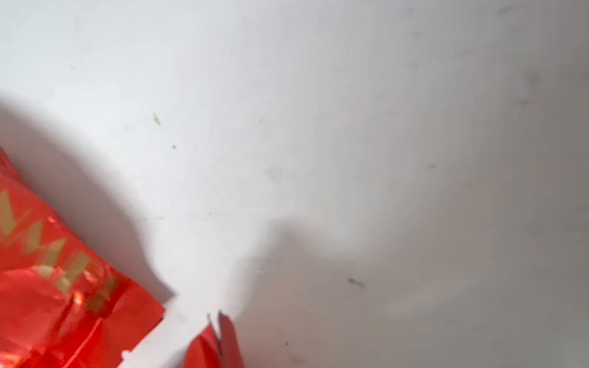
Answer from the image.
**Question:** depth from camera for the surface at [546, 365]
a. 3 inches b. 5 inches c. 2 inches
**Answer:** a. 3 inches

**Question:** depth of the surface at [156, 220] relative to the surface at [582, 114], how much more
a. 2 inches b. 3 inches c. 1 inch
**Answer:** c. 1 inch

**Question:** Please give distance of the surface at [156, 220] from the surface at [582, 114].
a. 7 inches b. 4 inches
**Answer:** b. 4 inches

